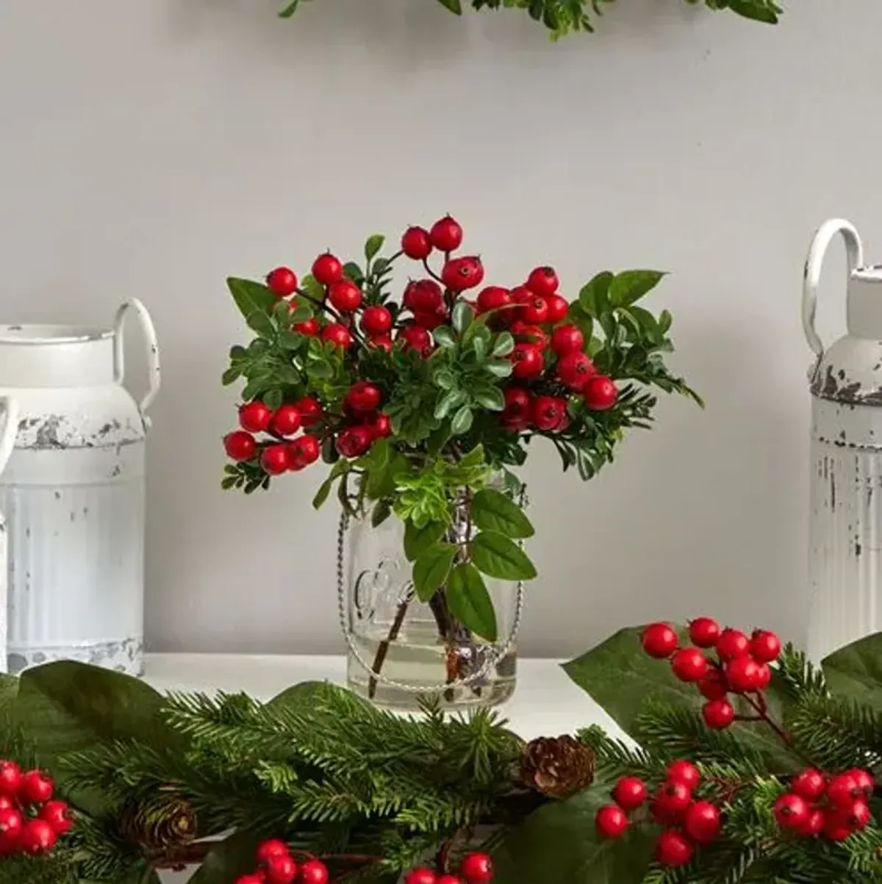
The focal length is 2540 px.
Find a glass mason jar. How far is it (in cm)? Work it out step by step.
Location: (415, 627)
Edges: (339, 526), (495, 705)
Size in the image = sqrt((495 - 339)^2 + (705 - 526)^2) = 237 px
Physical size ≈ 14.4 cm
Depth = focal length * physical size / size in the image = 2540 * 14.4 / 237 = 154.3 cm
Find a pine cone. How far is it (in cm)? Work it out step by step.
Location: (159, 823)
Edges: (119, 827), (195, 820)
Size in the image = sqrt((195 - 119)^2 + (827 - 820)^2) = 76 px
Physical size ≈ 3.3 cm
Depth = focal length * physical size / size in the image = 2540 * 3.3 / 76 = 110.3 cm
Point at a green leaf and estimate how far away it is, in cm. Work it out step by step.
Location: (472, 601)
Edges: (456, 566), (489, 641)
Size in the image = sqrt((489 - 456)^2 + (641 - 566)^2) = 82 px
Physical size ≈ 4.7 cm
Depth = focal length * physical size / size in the image = 2540 * 4.7 / 82 = 145.6 cm
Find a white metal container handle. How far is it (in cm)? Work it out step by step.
Location: (819, 266)
Edges: (810, 345), (841, 218)
Size in the image = sqrt((841 - 810)^2 + (345 - 218)^2) = 131 px
Physical size ≈ 8.2 cm
Depth = focal length * physical size / size in the image = 2540 * 8.2 / 131 = 159.0 cm
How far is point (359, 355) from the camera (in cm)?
147.8
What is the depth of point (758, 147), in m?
1.685
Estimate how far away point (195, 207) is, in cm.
169.8
